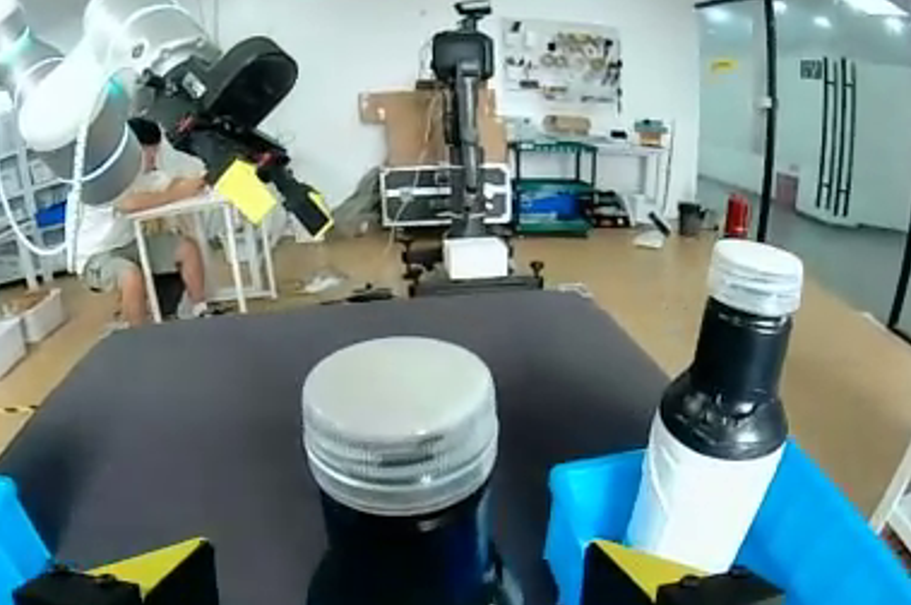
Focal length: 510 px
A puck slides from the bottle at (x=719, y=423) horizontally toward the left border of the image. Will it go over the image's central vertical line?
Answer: Yes.
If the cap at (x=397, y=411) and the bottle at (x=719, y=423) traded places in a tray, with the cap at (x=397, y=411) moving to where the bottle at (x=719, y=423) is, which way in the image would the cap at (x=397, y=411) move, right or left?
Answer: Right.
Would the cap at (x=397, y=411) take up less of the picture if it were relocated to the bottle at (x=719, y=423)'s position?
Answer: Yes.
